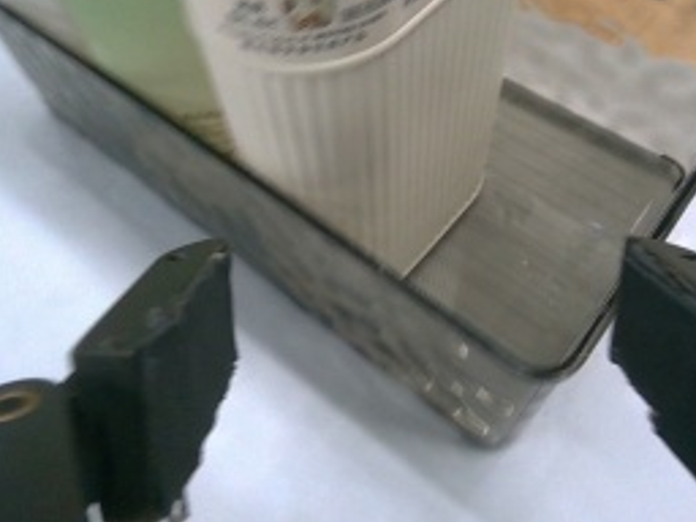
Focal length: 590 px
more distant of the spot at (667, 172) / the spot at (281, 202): the spot at (667, 172)
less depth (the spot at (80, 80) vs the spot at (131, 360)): the spot at (131, 360)
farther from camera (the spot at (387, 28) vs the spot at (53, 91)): the spot at (53, 91)
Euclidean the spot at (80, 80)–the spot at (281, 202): 98 millimetres
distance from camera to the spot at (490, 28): 158 millimetres
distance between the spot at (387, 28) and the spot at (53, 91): 184 millimetres
